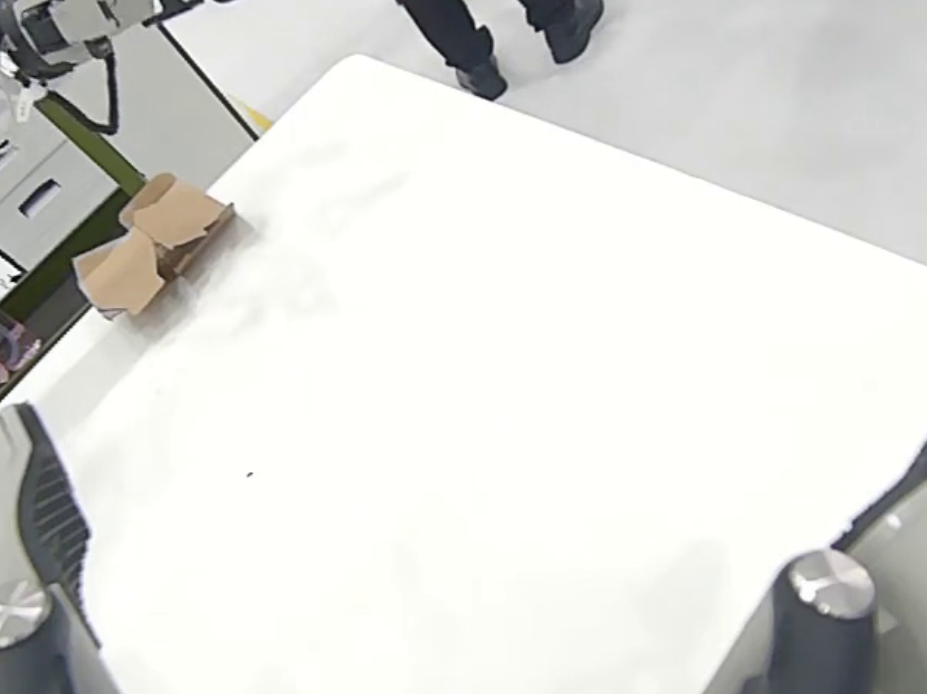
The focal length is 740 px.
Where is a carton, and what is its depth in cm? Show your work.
Position in the image: (169, 219)
Opposite edges: (91, 304), (197, 191)
Size in the image = √((197 − 91)² + (304 − 191)²) = 155 px
True size ≈ 13.6 cm
Depth = focal length × true size ÷ size in the image = 740 × 13.6 ÷ 155 = 64.9 cm
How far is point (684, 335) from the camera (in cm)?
35.5
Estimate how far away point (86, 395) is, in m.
0.650
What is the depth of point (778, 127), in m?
1.273
